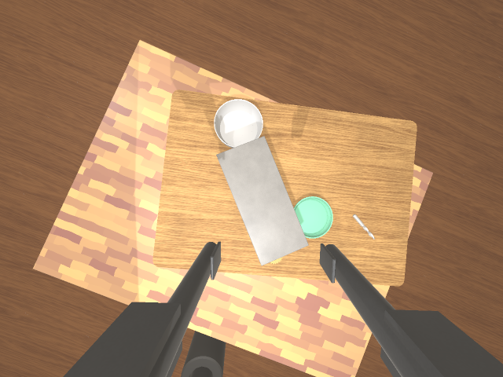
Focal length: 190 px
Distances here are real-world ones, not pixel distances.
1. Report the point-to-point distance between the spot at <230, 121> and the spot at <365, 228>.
16 inches
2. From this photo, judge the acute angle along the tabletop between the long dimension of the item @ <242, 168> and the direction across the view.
68°
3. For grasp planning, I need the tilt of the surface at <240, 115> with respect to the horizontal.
0°
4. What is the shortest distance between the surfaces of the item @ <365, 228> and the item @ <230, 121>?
11 inches
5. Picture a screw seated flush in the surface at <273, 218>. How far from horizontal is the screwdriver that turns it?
90°
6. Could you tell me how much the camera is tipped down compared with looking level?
86°
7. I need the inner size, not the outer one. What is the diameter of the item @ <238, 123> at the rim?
4 inches
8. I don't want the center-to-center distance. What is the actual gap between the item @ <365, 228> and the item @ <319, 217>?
2 inches
